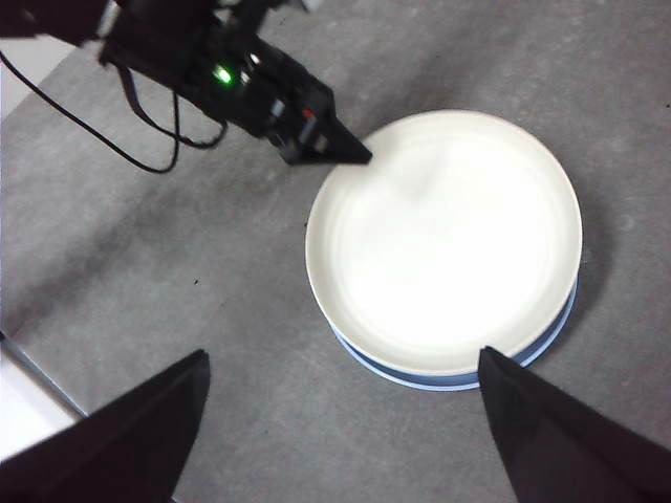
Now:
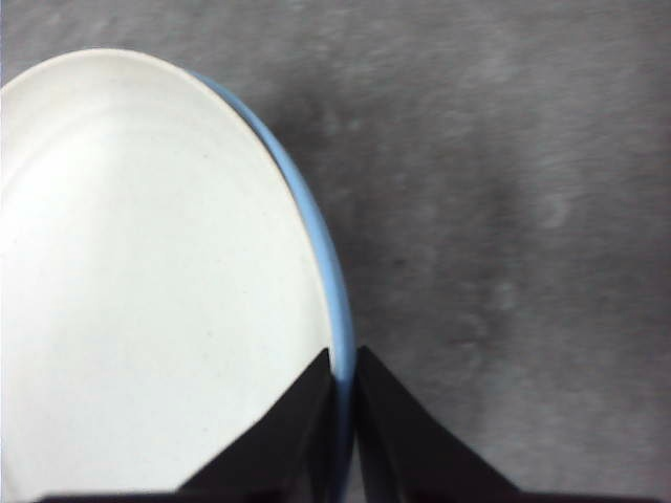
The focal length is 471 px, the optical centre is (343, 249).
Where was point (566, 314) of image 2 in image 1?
[615, 272]
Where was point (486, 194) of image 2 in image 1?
[591, 204]
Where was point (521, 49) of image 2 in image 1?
[635, 139]
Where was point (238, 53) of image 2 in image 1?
[461, 86]
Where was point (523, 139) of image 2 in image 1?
[621, 184]
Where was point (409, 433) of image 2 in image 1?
on the gripper
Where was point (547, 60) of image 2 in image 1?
[648, 149]
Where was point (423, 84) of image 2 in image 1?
[572, 138]
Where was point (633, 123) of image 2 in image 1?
out of view
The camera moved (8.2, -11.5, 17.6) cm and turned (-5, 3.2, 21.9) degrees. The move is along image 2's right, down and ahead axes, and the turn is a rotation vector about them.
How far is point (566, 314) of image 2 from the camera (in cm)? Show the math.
Match in image 1: (615, 272)
Lens distortion: small
With the camera's turn undone = (615, 272) rotated by (5, -3.2, -21.9) degrees = (565, 136)
Parallax in y = 136 − 314 = -178 px
Pixels from centre = 136 − 249 = -113 px
Depth = (focal length × move down − pixels from centre × move ahead) ÷ parallax = (471 × (-11.5) − (-113) × 17.6) ÷ (-178) = (-5416.5 − (-1988.8)) ÷ (-178) = -3427.7 ÷ (-178) = 19.3 cm
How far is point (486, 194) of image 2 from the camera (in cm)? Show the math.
Match in image 1: (591, 204)
Lens distortion: small
With the camera's turn undone = (591, 204) rotated by (5, -3.2, -21.9) degrees = (522, 80)
Parallax in y = 80 − 194 = -114 px
Pixels from centre = 80 − 249 = -169 px
Depth = (focal length × move down − pixels from centre × move ahead) ÷ parallax = (471 × (-11.5) − (-169) × 17.6) ÷ (-114) = (-5416.5 − (-2974.4)) ÷ (-114) = -2442.1 ÷ (-114) = 21.4 cm
